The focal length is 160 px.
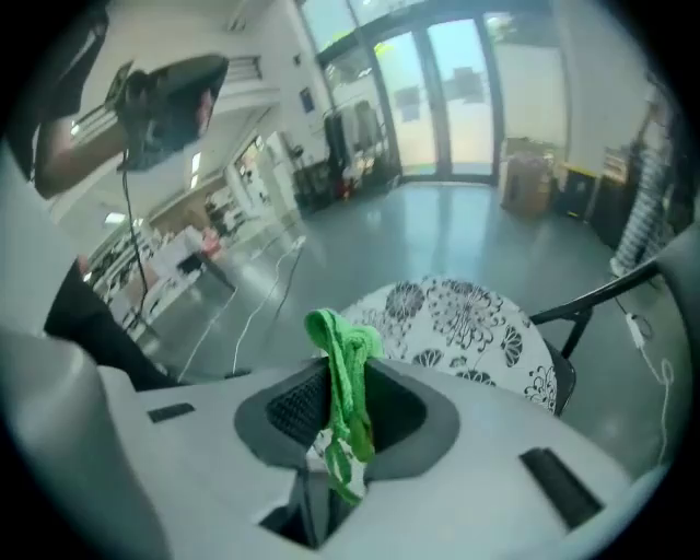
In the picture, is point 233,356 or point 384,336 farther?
point 233,356

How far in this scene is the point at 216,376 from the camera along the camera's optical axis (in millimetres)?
730

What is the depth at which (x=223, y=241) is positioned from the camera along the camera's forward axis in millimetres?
4138

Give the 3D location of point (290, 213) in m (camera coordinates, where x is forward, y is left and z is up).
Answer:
(3.168, 1.219, 1.307)

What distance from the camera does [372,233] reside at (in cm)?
147.2

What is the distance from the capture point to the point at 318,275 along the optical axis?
1.209 m

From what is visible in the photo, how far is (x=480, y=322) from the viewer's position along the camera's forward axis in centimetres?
23.6

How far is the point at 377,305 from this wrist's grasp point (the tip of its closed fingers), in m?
0.235

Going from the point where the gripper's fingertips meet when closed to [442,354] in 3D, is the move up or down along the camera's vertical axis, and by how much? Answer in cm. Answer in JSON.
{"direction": "down", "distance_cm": 7.2}

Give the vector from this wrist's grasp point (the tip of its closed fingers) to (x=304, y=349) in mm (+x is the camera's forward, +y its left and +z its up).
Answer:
(655, 215, -306)

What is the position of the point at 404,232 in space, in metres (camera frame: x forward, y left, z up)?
(1.339, -0.465, 0.381)

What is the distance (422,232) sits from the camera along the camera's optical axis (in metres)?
1.270

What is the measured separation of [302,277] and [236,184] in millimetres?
6227

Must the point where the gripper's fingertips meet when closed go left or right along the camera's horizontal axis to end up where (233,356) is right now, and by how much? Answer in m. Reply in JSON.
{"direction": "left", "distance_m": 0.702}

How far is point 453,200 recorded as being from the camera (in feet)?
5.233

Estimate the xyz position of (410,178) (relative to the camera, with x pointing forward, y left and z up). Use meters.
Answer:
(2.345, -0.989, 1.591)

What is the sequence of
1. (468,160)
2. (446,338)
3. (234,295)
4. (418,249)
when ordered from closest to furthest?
1. (446,338)
2. (418,249)
3. (234,295)
4. (468,160)

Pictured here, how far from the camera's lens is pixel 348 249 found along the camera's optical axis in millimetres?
1372

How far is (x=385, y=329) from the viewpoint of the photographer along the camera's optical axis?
0.954 ft

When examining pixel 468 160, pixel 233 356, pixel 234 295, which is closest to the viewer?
pixel 233 356

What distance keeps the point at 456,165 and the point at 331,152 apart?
1.923m

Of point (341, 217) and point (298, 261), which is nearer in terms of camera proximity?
point (298, 261)

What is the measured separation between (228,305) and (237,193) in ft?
19.173

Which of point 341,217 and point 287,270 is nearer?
point 287,270

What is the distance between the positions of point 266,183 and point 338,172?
7.558 ft

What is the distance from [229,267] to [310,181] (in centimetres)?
212.7

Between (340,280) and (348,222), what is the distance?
98.9 centimetres
